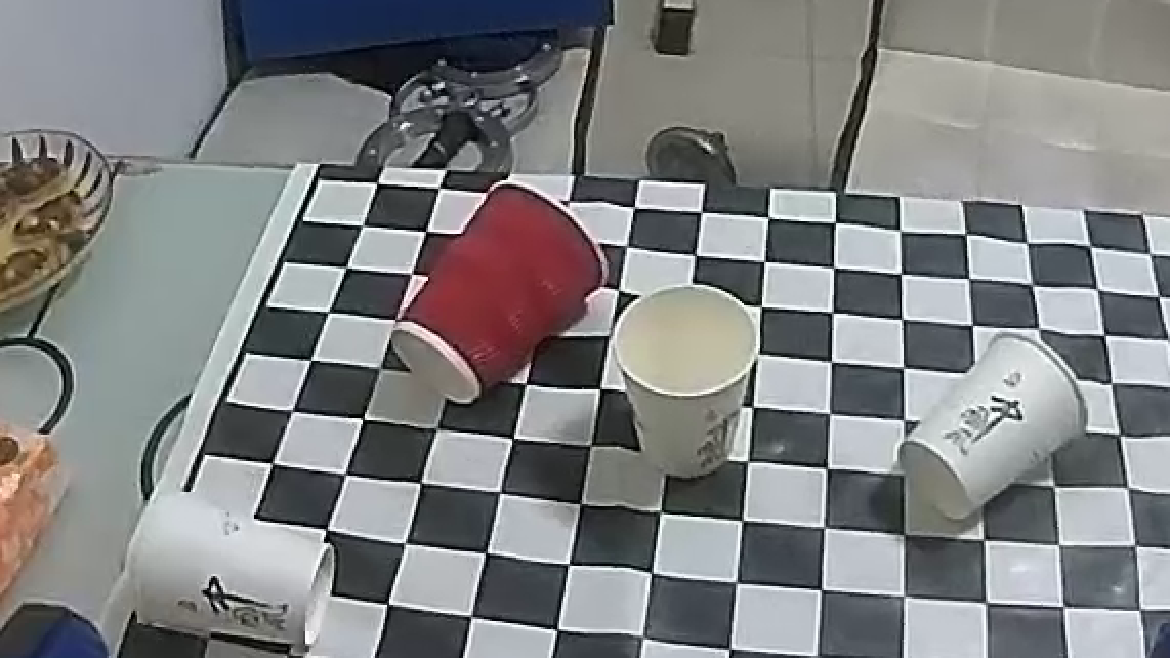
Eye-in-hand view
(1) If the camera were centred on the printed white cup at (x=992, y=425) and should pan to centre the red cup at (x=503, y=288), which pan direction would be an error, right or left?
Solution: right
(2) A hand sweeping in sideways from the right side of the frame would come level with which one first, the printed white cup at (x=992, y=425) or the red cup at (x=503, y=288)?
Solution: the printed white cup
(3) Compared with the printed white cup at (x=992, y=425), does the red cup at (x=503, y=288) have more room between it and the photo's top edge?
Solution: no
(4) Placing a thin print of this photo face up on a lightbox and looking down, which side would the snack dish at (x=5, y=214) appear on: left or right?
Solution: left
